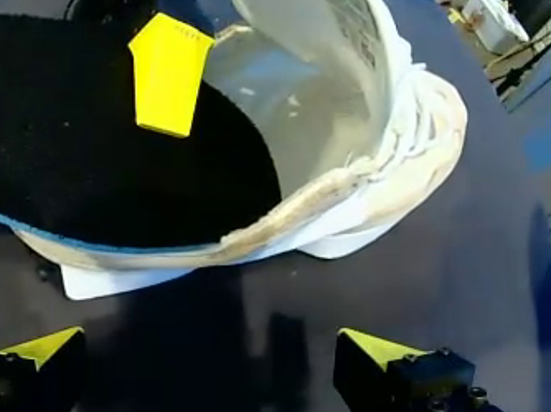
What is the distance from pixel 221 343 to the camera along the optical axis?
7.19 inches

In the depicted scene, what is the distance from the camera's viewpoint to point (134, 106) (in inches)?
4.09

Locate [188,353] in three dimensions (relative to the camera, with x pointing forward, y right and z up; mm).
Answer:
(176, -45, -82)

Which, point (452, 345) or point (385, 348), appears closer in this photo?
point (385, 348)

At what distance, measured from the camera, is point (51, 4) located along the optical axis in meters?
0.23

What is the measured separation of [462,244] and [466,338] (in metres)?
0.07

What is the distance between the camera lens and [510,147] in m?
0.30

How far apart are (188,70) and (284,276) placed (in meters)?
0.13

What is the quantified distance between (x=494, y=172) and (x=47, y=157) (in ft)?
1.11

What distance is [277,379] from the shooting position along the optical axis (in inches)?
7.22

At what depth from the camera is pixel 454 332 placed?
0.22m

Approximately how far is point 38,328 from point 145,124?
14.3 cm

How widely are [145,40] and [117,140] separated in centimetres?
3.7

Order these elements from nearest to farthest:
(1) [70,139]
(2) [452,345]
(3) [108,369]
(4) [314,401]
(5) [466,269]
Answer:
1. (1) [70,139]
2. (3) [108,369]
3. (4) [314,401]
4. (2) [452,345]
5. (5) [466,269]

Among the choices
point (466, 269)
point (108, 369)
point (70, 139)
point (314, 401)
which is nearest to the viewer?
point (70, 139)

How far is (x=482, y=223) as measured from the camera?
0.850ft

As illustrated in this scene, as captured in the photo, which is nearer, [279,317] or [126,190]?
[126,190]

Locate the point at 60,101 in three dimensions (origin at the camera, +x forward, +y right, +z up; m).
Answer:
(0.085, -0.062, 0.031)

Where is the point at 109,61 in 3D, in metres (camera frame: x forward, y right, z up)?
(0.099, -0.053, 0.049)

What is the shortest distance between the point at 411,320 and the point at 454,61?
0.28 metres

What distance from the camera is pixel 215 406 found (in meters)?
0.17

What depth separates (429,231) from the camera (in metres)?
0.24
